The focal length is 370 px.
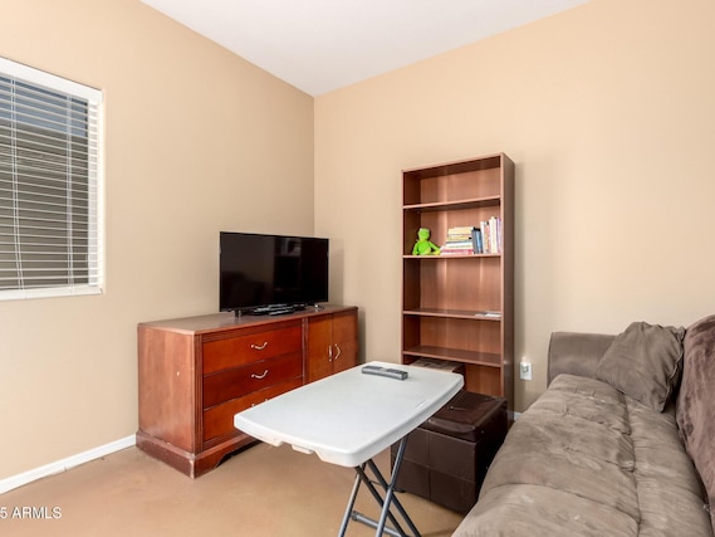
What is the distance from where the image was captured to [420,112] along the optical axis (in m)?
3.17

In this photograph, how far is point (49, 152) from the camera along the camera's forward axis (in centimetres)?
218

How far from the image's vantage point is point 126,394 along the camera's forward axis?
2.45 meters

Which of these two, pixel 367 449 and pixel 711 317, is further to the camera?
pixel 711 317

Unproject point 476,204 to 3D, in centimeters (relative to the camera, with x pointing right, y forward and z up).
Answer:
(90, 277, 48)

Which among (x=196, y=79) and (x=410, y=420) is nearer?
(x=410, y=420)

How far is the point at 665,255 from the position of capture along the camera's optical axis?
87.1 inches

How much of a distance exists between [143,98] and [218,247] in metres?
1.09

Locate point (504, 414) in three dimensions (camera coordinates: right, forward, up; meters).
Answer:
(0.75, 1.86, -0.74)

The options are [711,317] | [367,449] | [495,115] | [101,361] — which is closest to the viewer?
[367,449]

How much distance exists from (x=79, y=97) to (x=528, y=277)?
10.2 feet

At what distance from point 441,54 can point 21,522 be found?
3884 millimetres

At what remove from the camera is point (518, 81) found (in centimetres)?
270

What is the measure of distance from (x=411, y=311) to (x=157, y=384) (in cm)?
177

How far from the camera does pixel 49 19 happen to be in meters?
2.14

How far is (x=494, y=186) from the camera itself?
2.76 m

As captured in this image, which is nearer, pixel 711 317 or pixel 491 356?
pixel 711 317

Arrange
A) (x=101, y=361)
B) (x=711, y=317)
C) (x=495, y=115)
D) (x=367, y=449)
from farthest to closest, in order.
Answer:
(x=495, y=115) → (x=101, y=361) → (x=711, y=317) → (x=367, y=449)

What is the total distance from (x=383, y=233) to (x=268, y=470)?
81.1 inches

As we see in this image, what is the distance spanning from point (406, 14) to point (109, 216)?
2.37m

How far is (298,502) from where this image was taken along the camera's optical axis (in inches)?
72.8

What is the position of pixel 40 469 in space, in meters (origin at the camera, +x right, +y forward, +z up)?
(-1.72, 2.11, -1.09)

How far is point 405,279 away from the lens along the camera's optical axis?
2.94 m
